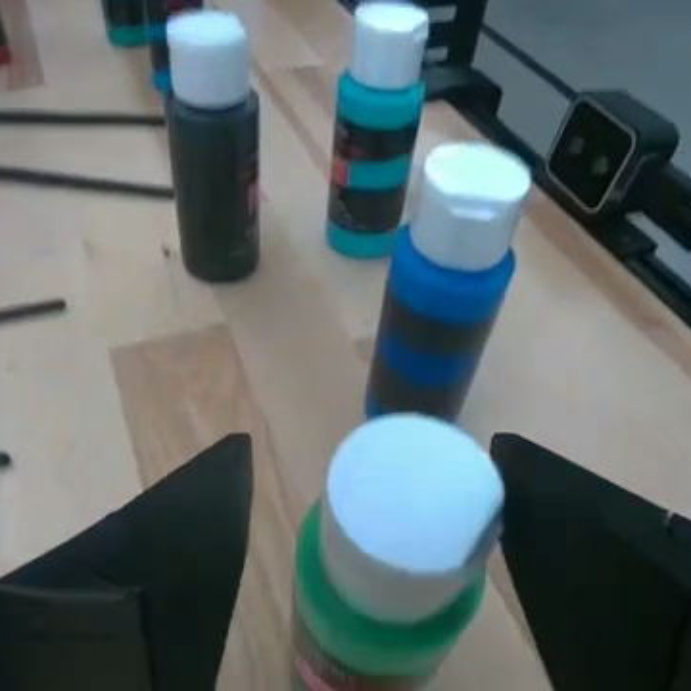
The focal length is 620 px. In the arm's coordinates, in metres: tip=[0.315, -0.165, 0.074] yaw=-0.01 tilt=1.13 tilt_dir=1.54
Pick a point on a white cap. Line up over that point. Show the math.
White cap: pixel (417, 486)
Spot straight below the gripper: (381, 460)
Error right in the picture: about 0.003 m
Error up in the picture: about -0.013 m
Picture right, in the arm's axes = (cos(yaw), sin(yaw)) = (cos(-0.01), sin(-0.01)) = (1.000, -0.010)
Picture up, in the arm's axes = (-sin(yaw), cos(yaw)) = (0.010, 1.000)
Move = error right * picture right + error up * picture up = 0.003 * (1.000, -0.010) + (-0.013) * (0.010, 1.000) = (0.003, -0.013) m
Target = tip + move = (0.315, -0.165) + (0.003, -0.013) = (0.318, -0.178) m
Length of the move = sqrt(0.003^2 + (-0.013)^2) = 0.013 m
Lined up already (within 0.02 m)? 0.013 < 0.02, so yes
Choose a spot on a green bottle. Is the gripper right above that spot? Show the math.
Green bottle: pixel (400, 530)
Spot straight below the gripper: (381, 460)
Error right in the picture: about 0.000 m
Error up in the picture: about -0.020 m
Picture right, in the arm's axes = (cos(yaw), sin(yaw)) = (cos(-0.01), sin(-0.01)) = (1.000, -0.010)
Picture up, in the arm's axes = (-sin(yaw), cos(yaw)) = (0.010, 1.000)
Move = error right * picture right + error up * picture up = 0.000 * (1.000, -0.010) + (-0.020) * (0.010, 1.000) = (0.000, -0.020) m
Target = tip + move = (0.315, -0.165) + (0.000, -0.020) = (0.315, -0.185) m
Length of the move = sqrt(0.000^2 + (-0.020)^2) = 0.02000 m
Lined up (within 0.02 m)? 0.02000 >= 0.02, so no
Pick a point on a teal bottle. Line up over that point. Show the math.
Teal bottle: pixel (382, 89)
Spot straight below the gripper: (381, 460)
Error right in the picture: about 0.011 m
Error up in the picture: about 0.164 m
Picture right, in the arm's axes = (cos(yaw), sin(yaw)) = (cos(-0.01), sin(-0.01)) = (1.000, -0.010)
Picture up, in the arm's axes = (-sin(yaw), cos(yaw)) = (0.010, 1.000)
Move = error right * picture right + error up * picture up = 0.011 * (1.000, -0.010) + 0.164 * (0.010, 1.000) = (0.013, 0.164) m
Target = tip + move = (0.315, -0.165) + (0.013, 0.164) = (0.328, -0.001) m
Length of the move = sqrt(0.013^2 + 0.164^2) = 0.165 m
Lined up already (within 0.02 m)? 0.165 >= 0.02, so no
